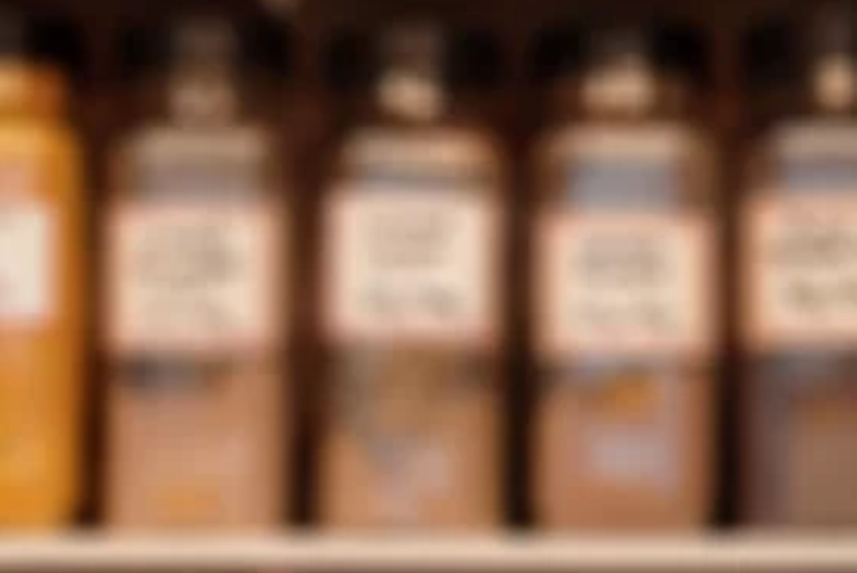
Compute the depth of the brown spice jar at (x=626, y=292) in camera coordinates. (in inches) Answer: 62.7
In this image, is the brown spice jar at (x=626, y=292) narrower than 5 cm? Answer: Nope.
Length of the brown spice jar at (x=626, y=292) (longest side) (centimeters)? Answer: 22.4
